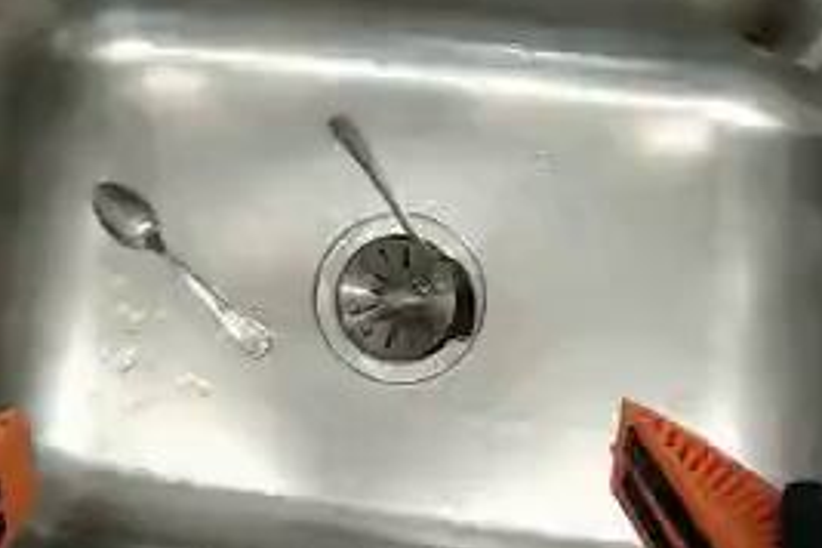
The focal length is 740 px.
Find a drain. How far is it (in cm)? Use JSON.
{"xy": [395, 300], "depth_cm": 50.4}
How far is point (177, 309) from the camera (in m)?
0.507
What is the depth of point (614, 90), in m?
0.491
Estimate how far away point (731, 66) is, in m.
0.466
